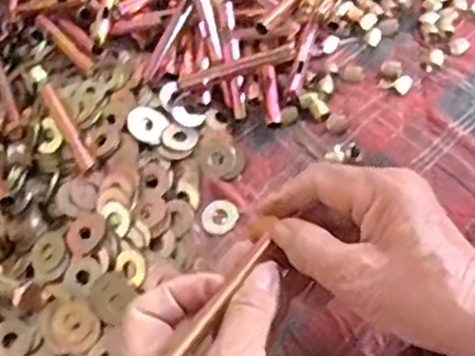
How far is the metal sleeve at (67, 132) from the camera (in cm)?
46.1
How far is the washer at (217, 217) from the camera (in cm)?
43.8
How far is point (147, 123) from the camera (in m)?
0.464
